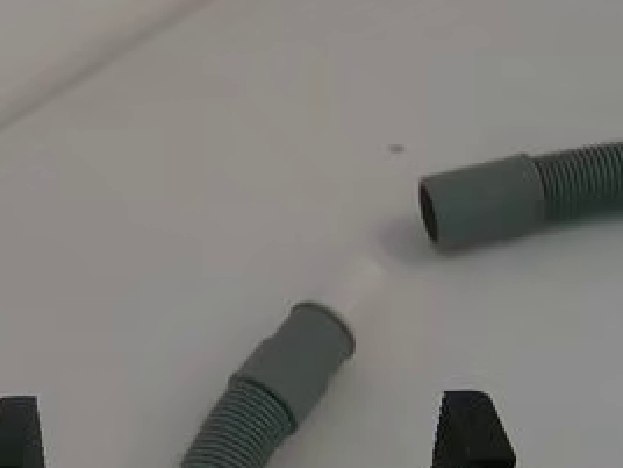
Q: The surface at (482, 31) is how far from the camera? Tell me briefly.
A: I'd estimate 43.7 cm.
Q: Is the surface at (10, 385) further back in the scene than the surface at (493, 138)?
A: no
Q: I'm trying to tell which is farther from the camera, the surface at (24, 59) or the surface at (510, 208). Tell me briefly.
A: the surface at (24, 59)
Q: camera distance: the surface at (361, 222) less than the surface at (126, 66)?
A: yes
